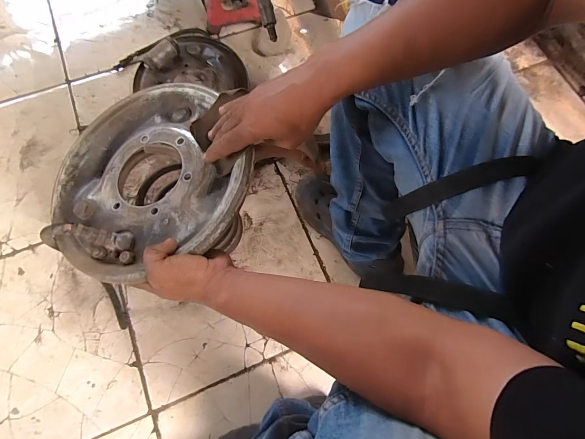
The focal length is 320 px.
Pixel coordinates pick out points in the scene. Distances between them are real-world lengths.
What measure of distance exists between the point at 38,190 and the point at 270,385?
0.654m

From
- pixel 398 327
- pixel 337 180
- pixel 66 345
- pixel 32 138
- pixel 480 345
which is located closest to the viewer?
pixel 480 345

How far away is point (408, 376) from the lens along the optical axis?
0.238 m

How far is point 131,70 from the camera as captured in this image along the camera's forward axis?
819mm

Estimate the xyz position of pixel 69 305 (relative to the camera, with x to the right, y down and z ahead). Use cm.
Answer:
(-44.8, 17.4, 63.8)

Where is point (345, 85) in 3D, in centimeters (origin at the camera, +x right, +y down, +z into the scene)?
(5.2, -13.1, 31.1)

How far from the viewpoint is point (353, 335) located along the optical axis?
26.6 cm

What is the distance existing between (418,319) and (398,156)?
0.221 m

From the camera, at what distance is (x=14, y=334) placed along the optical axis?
0.618m

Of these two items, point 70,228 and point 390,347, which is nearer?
point 390,347

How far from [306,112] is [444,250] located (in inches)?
8.53

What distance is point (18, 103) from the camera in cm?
77.8

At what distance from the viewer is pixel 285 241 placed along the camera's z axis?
696mm

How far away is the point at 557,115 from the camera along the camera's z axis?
805mm

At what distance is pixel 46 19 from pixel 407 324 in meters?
1.163

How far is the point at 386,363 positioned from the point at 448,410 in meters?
0.049

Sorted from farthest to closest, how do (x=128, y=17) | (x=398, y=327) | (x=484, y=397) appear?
1. (x=128, y=17)
2. (x=398, y=327)
3. (x=484, y=397)

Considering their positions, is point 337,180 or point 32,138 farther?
point 32,138

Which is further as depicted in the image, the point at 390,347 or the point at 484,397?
the point at 390,347

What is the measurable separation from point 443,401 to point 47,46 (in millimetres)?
1132

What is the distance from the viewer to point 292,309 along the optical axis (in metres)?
0.297

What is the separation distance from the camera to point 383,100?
391 millimetres

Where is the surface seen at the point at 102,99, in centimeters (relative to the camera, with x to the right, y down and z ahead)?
(-47.3, -29.8, 79.0)
